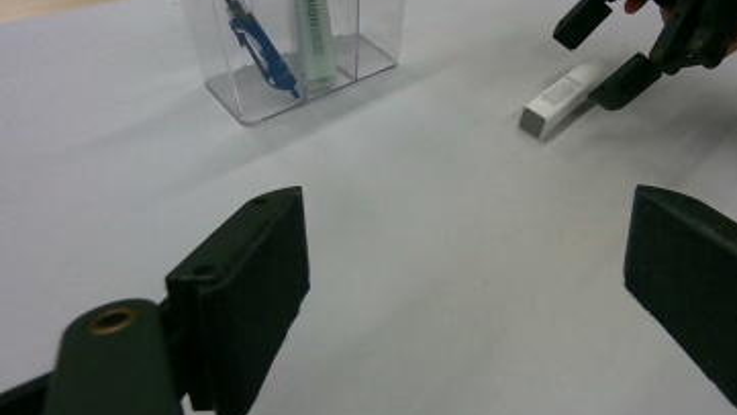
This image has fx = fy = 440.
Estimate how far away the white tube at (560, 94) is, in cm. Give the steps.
Actual span ≈ 2.3 cm
Edge pixels: (552, 85), (574, 109)
Span in the image = √((574 - 552)² + (109 - 85)²) = 33 px
Depth = focal length × actual span / span in the image = 440 × 2.3 / 33 = 30.7 cm
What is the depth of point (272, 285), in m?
0.078
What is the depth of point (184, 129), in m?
0.263
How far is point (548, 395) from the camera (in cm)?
18.7
